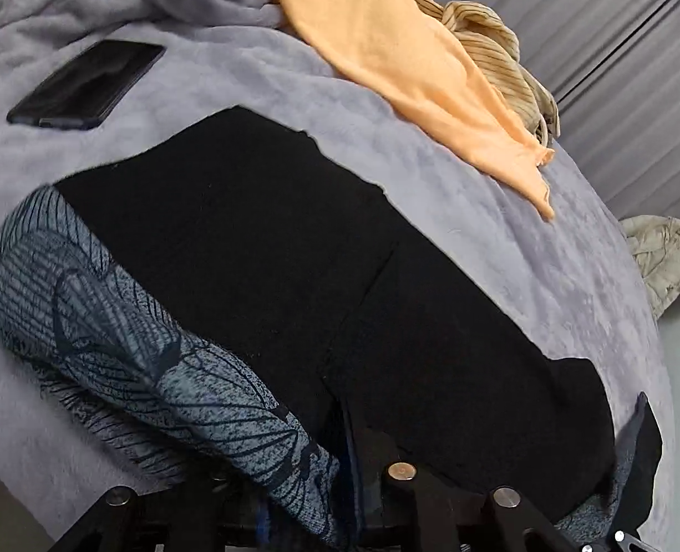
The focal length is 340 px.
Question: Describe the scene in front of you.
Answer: A black garment with a blue-grey patterned part lies spread over a soft, greyish-lavender plush cover, with your gripper at the bottom edge. A dark phone lies at the upper left, and a light orange cloth and a striped tan cloth are near the top. Grey vertical folds or panels are visible in the upper right corner.

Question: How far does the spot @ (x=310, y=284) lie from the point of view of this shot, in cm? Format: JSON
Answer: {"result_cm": 13.8}

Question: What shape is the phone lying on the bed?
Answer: A flat rectangle

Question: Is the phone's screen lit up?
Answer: No, the screen is dark.

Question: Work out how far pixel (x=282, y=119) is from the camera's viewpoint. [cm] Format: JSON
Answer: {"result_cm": 23.4}

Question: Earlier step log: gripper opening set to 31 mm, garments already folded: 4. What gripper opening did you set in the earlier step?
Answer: 31 mm

